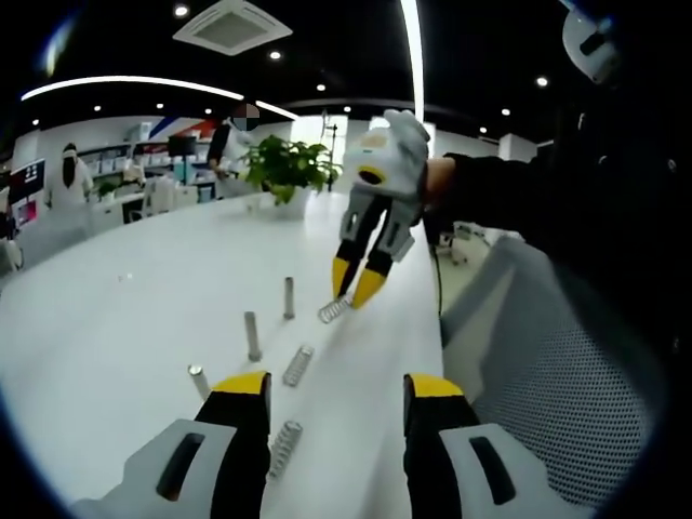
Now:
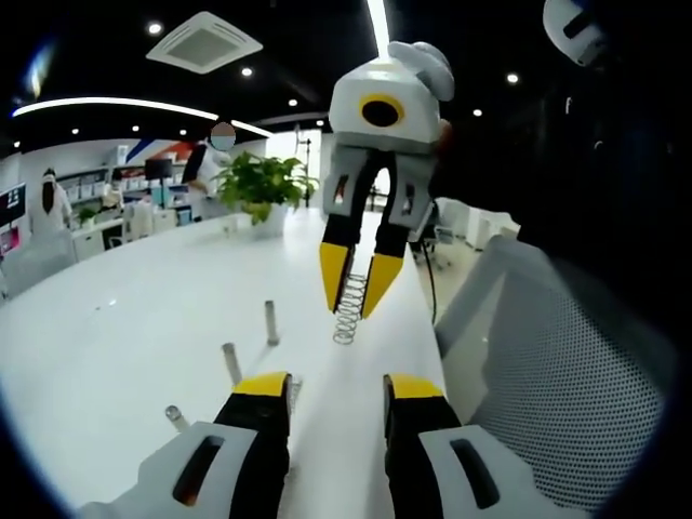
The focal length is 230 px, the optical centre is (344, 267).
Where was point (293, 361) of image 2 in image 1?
[306, 334]
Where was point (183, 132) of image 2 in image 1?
[208, 111]
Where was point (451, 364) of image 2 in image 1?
[453, 353]
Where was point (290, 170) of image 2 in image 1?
[315, 155]
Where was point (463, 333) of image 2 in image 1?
[467, 324]
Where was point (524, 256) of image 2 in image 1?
[529, 259]
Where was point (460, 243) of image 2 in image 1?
[477, 240]
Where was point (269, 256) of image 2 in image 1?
[290, 235]
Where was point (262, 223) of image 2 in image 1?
[284, 204]
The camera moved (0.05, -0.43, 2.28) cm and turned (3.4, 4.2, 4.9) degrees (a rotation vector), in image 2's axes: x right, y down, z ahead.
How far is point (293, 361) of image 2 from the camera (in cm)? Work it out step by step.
Match in image 1: (306, 334)
Lens distortion: too large to triangulate
Depth ≈ 24.2 cm
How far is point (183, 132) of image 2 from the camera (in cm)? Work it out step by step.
Match in image 1: (208, 111)
Lens distortion: too large to triangulate
Depth ≈ 338.8 cm
